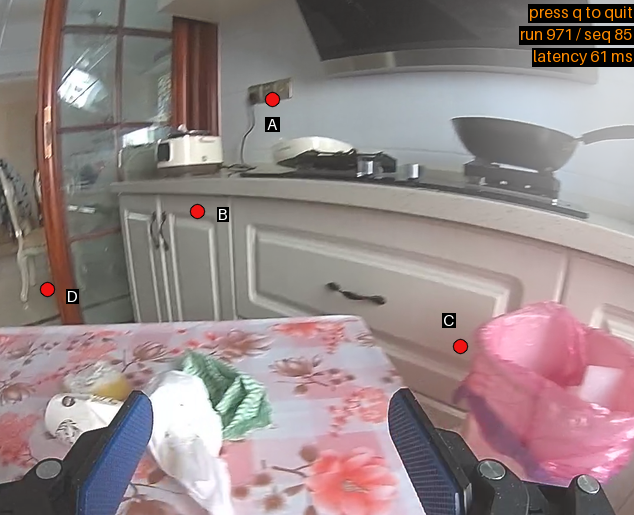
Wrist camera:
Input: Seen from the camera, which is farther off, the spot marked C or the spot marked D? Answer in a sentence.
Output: Given the spot marked C and the spot marked D, the farther one from the lens is the spot marked D.
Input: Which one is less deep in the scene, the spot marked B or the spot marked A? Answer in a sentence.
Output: The nearer to the camera, of the spot marked B and the spot marked A, is the spot marked B.
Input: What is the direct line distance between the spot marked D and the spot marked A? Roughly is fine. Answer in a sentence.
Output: A string stretched from the spot marked D to the spot marked A would measure 8 ft.
